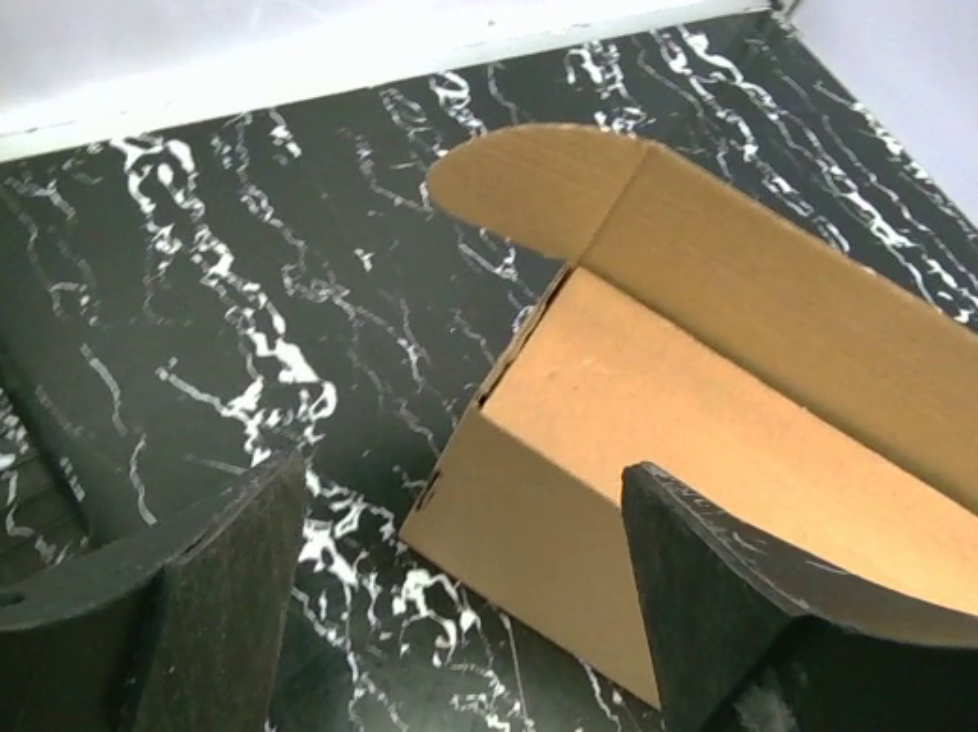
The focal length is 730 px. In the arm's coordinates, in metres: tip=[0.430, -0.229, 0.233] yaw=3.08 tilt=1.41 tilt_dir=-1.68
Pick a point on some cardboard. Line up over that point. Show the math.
Cardboard: at (704, 342)
Where the gripper would land: (346, 668)
Offset right in the picture ~ 0.082 m
Offset up in the picture ~ 0.068 m
Picture right, in the arm's axes = (cos(yaw), sin(yaw)) = (cos(3.08), sin(3.08)) = (-0.998, 0.062)
Picture up, in the arm's axes = (-sin(yaw), cos(yaw)) = (-0.062, -0.998)
Move = offset right * picture right + offset up * picture up = 0.082 * (-0.998, 0.062) + 0.068 * (-0.062, -0.998) = (-0.086, -0.063) m
Target = tip + move = (0.430, -0.229) + (-0.086, -0.063) = (0.344, -0.292) m
Distance to move = sqrt((-0.086)**2 + (-0.063)**2) = 0.107 m
Lined up before the move (within 0.02 m)? 0.107 >= 0.02, so no
